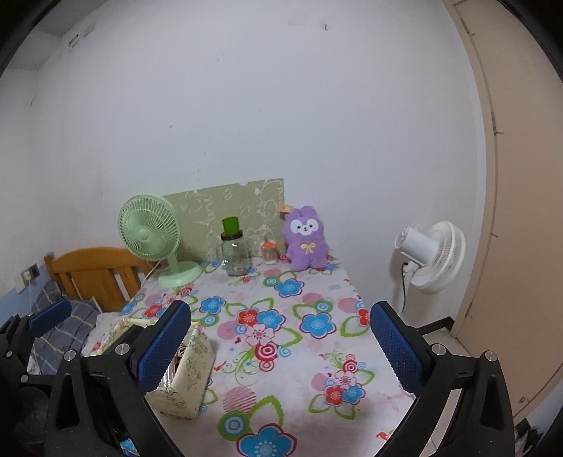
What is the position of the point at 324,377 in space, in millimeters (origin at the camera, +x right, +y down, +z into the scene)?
(78, 236, 318)

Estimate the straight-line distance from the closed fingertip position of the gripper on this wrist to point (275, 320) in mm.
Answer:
382

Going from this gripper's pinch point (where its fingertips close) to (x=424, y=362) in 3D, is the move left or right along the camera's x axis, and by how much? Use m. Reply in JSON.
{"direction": "right", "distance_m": 0.051}

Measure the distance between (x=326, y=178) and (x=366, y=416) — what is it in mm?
709

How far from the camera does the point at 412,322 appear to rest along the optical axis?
1043 mm

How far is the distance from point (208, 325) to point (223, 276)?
0.24m

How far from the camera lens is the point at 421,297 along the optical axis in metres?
0.97

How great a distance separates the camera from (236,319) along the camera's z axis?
49.7 centimetres

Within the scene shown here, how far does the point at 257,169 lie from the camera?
72.3cm

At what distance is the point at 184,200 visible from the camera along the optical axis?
29.42 inches

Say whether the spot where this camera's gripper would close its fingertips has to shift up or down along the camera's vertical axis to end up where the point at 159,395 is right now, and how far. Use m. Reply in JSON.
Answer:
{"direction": "down", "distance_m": 0.178}

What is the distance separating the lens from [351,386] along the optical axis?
0.29 metres

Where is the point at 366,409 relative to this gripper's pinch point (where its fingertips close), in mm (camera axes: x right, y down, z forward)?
(134, 225, 112)

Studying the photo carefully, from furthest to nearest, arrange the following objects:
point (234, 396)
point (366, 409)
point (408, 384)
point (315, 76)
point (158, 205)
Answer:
point (315, 76) → point (158, 205) → point (234, 396) → point (366, 409) → point (408, 384)

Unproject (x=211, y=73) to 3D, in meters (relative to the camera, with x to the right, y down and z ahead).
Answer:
(-0.245, -0.599, 0.577)

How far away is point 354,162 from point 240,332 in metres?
0.67

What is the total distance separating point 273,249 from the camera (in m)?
0.74

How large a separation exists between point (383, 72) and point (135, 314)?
1.21 metres

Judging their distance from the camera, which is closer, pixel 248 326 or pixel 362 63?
pixel 248 326

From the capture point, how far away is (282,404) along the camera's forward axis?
276 millimetres

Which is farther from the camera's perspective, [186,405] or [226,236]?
[226,236]

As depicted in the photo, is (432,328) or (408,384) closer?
(408,384)

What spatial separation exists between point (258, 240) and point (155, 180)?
0.47 m

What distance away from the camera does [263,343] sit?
414mm

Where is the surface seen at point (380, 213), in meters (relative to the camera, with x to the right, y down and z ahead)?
(0.399, -0.109, 0.792)

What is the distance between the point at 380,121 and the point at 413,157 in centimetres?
20.3

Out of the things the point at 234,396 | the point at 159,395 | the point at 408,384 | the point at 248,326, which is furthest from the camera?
the point at 248,326
